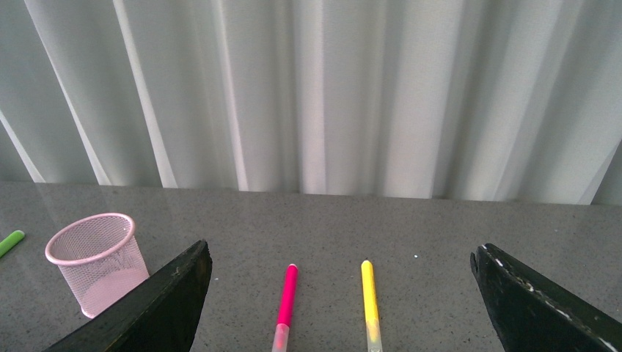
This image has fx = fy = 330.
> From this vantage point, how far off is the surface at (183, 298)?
The depth is 8.0 centimetres.
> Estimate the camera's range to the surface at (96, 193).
Maybe 66.7 centimetres.
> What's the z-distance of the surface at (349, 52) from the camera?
Around 51.4 centimetres.
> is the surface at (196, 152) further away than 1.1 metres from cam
nope
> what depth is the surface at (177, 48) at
Its depth is about 55.6 centimetres.
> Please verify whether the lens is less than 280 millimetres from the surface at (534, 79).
nope
